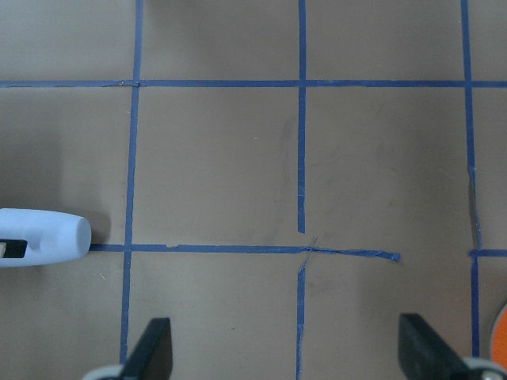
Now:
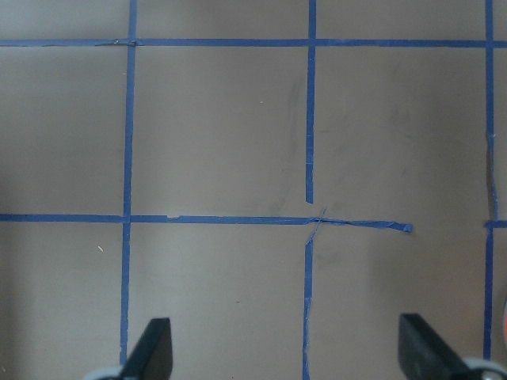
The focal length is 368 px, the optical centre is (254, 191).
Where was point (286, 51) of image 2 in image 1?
[278, 91]
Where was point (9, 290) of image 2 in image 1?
[14, 316]
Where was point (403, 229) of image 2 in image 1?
[391, 258]
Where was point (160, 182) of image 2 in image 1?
[160, 213]
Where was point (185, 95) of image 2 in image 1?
[185, 131]
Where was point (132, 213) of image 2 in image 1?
[133, 242]
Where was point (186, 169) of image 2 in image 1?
[185, 200]
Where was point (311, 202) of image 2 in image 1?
[303, 232]
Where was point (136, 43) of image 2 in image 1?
[140, 84]
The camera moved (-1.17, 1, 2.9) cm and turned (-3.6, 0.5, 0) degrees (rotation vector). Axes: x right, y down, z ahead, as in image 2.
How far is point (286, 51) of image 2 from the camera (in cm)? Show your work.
In image 1: (278, 91)
Lens distortion: small
Corrected for the turn = (278, 91) rotated by (3.6, -0.5, 0) degrees = (275, 66)
Disparity in y = 66 - 51 = 15 px
Pixels from centre = 66 - 191 = -125 px
Depth = (focal length * move down - pixels from centre * move ahead) / disparity = (368 * 1 - (-125) * 2.9) / 15 = (368 - (-362.5)) / 15 = 730.5 / 15 = 48.7 cm
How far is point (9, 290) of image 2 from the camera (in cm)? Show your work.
In image 1: (14, 316)
Lens distortion: small
Corrected for the turn = (14, 316) rotated by (3.6, -0.5, 0) degrees = (14, 291)
Disparity in x = 14 - 9 = 5 px, too small to triangulate
Estimated depth ≈ 49.6 cm
